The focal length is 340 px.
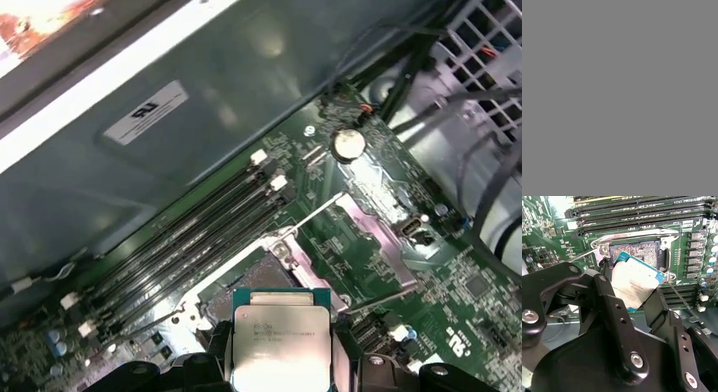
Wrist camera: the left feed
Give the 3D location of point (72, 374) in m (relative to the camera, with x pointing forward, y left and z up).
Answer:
(0.216, 0.124, -0.118)

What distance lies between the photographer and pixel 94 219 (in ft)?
0.556

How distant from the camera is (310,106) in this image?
23.2 cm

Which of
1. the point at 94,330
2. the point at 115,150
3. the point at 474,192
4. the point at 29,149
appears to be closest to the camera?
the point at 29,149

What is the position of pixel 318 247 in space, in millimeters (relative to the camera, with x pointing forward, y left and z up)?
(220, -38, -34)

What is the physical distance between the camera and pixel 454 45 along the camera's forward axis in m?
0.219

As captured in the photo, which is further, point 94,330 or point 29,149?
point 94,330

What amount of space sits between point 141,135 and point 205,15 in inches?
2.43

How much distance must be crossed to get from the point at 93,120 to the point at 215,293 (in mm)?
146

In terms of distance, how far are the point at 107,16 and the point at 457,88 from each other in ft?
0.793

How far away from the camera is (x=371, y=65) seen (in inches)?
9.78

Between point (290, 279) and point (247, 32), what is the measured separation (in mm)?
150

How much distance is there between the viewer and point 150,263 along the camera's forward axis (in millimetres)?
220

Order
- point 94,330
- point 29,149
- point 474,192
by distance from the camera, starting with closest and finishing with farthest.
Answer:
point 29,149 < point 94,330 < point 474,192

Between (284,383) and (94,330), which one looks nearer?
(284,383)

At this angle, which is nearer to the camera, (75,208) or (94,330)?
(75,208)

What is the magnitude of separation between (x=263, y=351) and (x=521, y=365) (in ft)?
0.582

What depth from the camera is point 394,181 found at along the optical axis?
223 mm

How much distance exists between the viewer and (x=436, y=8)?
0.761 feet

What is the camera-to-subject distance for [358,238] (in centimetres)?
21.9

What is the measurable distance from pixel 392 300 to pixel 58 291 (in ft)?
0.727

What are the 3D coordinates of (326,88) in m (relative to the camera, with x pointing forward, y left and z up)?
(0.227, -0.044, 0.073)

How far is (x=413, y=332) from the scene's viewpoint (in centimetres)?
20.4
